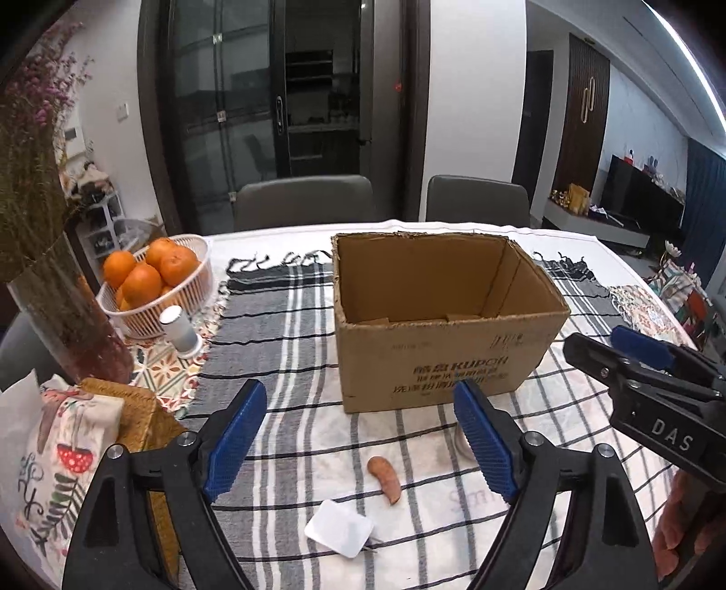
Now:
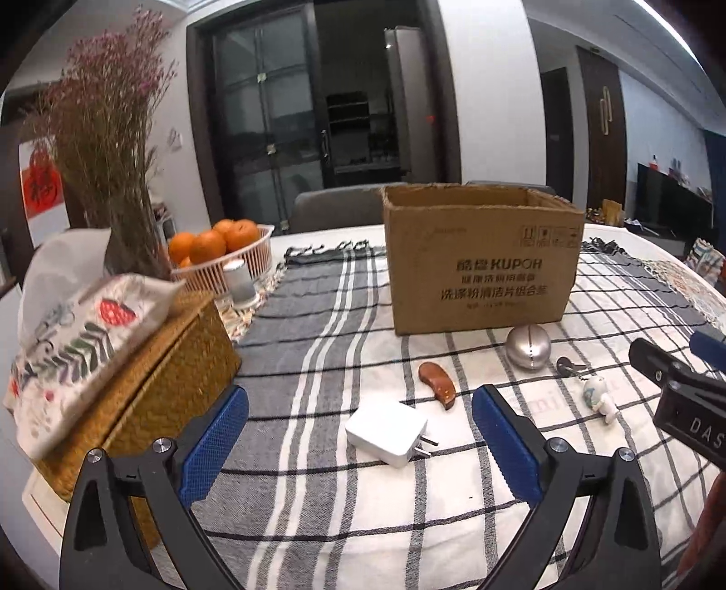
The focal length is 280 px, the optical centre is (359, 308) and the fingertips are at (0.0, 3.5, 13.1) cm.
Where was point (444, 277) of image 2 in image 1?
[399, 377]
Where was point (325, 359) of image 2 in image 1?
[276, 442]
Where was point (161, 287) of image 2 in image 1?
[104, 413]
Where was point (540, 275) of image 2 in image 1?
[503, 367]
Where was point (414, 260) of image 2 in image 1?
[367, 367]
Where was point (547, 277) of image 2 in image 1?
[510, 367]
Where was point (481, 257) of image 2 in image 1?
[442, 363]
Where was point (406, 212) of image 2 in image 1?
[361, 332]
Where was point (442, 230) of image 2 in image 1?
[400, 346]
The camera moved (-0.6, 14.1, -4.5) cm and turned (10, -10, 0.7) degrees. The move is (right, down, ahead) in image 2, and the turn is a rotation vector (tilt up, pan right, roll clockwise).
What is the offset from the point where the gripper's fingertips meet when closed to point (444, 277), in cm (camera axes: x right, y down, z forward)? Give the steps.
In image 1: (399, 377)
Lens distortion: small
Without the rotation = (399, 377) rotated by (-10, 10, -0.7) degrees = (456, 435)
Shift in y = 435 - 277 = 158 px
Pixels from centre = 435 - 308 = 127 px
Depth = (focal length · move down - pixels from centre · move ahead) / shift = (280 · 14.1 - 127 · (-4.5)) / 158 = (3948 - (-571.5)) / 158 = 4519.5 / 158 = 28.6 cm
Right of the camera ≈ 9.0 cm
Down from the camera ≈ -3.3 cm
Offset = (right, down, depth) - fingertips = (9.0, -3.3, 28.6) - (0.0, 3.5, 13.1) = (9.0, -6.8, 15.5) cm
Would closing now pinch that exact spot? no
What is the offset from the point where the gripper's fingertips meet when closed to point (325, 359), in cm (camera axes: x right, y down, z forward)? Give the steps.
In image 1: (276, 442)
Lens distortion: too large to triangulate
Depth ≈ 30.3 cm
Right of the camera = (x - centre x) · depth / focal length = (325 - 359) · 30.3 / 280 = -3.7 cm
Down from the camera = (y - centre y) · depth / focal length = (359 - 308) · 30.3 / 280 = 5.5 cm
Offset = (right, down, depth) - fingertips = (-3.7, 5.5, 30.3) - (0.0, 3.5, 13.1) = (-3.7, 2.0, 17.2) cm
Would closing now pinch that exact spot? no
